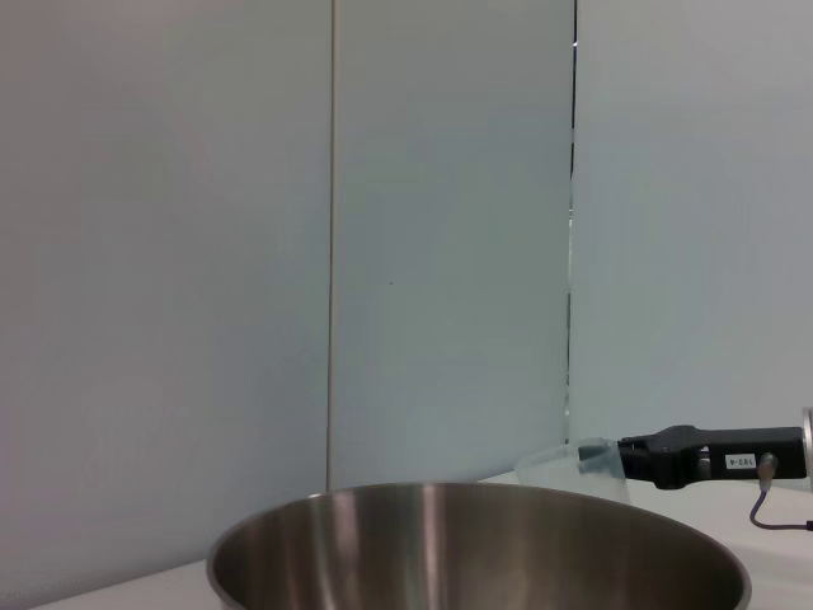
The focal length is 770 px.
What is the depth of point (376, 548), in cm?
41.1
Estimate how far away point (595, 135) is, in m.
0.928
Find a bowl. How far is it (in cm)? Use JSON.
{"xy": [470, 547], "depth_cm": 42.3}
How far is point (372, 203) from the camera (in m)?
0.695
